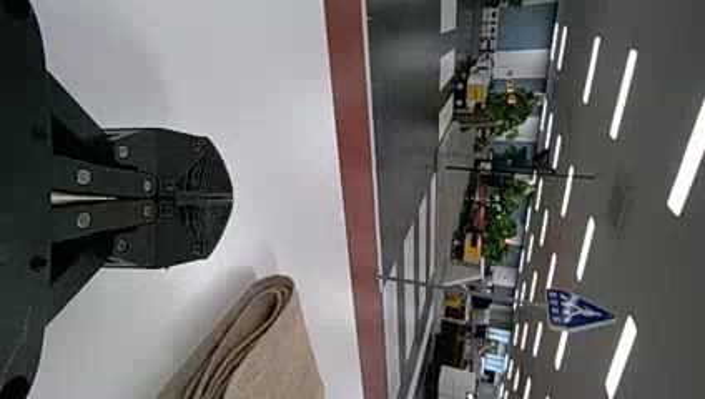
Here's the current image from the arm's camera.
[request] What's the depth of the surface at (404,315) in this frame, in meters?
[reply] The camera is 5.134 meters from the surface at (404,315).
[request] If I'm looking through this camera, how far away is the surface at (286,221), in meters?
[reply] I'd estimate 0.404 meters.
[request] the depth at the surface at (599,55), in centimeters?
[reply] That's 678.4 centimeters.
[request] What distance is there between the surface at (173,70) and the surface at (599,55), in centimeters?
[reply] Approximately 853.3 centimeters.
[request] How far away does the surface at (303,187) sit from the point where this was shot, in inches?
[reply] The depth is 16.9 inches.
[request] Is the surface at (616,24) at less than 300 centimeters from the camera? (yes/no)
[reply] no
